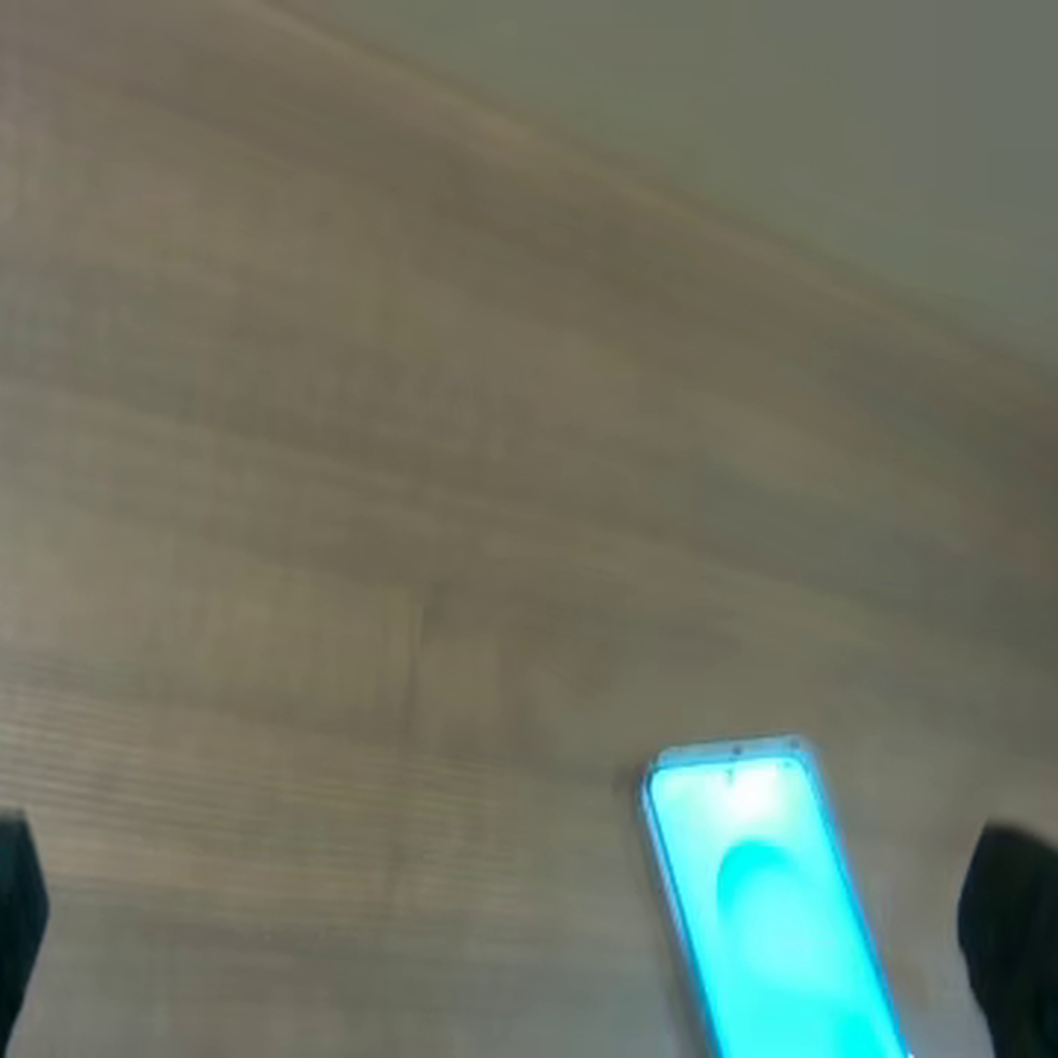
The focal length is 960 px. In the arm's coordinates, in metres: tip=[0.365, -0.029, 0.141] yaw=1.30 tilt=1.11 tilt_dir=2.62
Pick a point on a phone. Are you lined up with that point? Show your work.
Phone: pixel (742, 824)
Going straight down, the gripper lands at: (195, 1034)
Offset right in the picture ≈ 0.156 m
Offset up in the picture ≈ 0.068 m
Picture right, in the arm's axes = (cos(yaw), sin(yaw)) = (cos(1.30), sin(1.30)) = (0.267, 0.964)
Picture up, in the arm's axes = (-sin(yaw), cos(yaw)) = (-0.964, 0.267)
Move = offset right × picture right + offset up × picture up = 0.156 × (0.267, 0.964) + 0.068 × (-0.964, 0.267) = (-0.024, 0.169) m
Target = tip + move = (0.365, -0.029) + (-0.024, 0.169) = (0.341, 0.140) m
Distance to move = √((-0.024)² + 0.169²) = 0.171 m
Lined up (within 0.02 m)? 0.171 ≥ 0.02, so no
